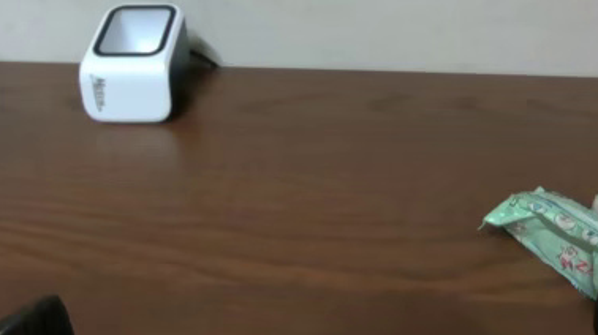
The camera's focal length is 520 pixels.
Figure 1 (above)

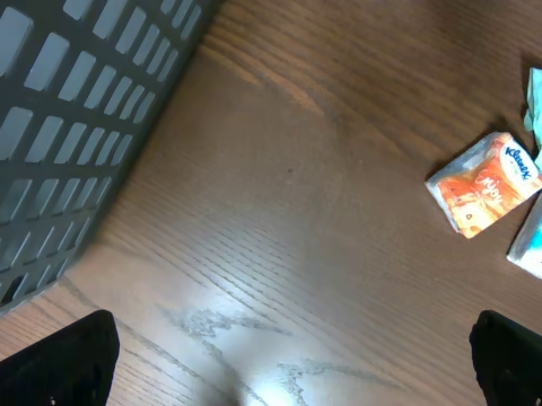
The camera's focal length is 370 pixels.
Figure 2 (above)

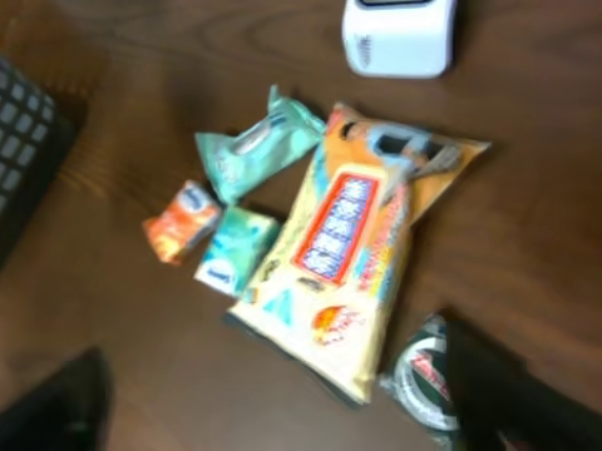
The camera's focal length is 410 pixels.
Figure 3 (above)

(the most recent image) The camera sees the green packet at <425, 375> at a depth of 27.4 centimeters.
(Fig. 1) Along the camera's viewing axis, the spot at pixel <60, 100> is 56.0 centimeters out.
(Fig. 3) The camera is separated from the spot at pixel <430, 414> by 26.6 centimeters.
